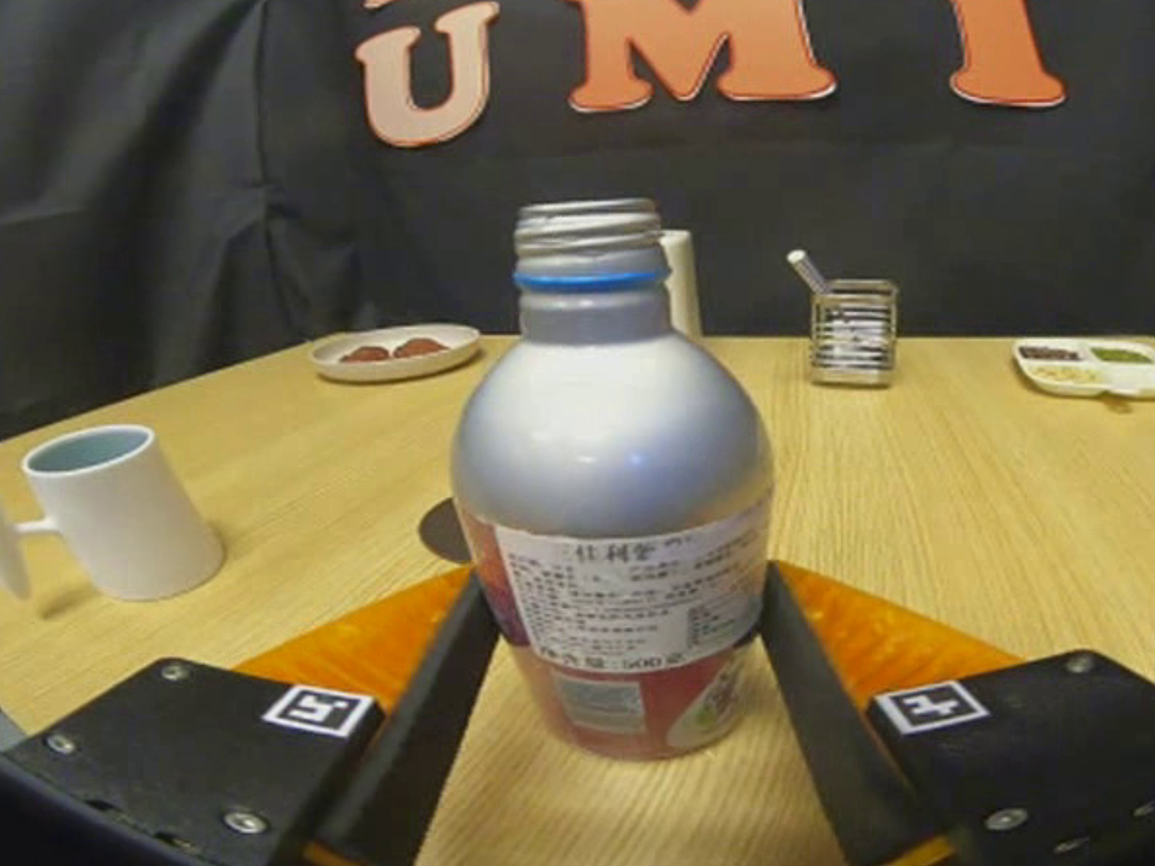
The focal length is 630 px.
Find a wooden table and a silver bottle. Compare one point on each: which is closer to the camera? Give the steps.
Wooden table: pixel (1095, 520), depth: about 24.9 cm
Silver bottle: pixel (615, 446), depth: about 10.3 cm
Compare the depths: 10.3 < 24.9
Closer to the camera: silver bottle
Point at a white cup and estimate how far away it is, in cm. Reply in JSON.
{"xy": [121, 512], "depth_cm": 21.8}
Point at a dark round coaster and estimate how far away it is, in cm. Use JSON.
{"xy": [440, 533], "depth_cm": 33.2}
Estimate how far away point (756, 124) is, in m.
0.760
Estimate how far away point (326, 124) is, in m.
0.988
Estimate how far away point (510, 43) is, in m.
0.842
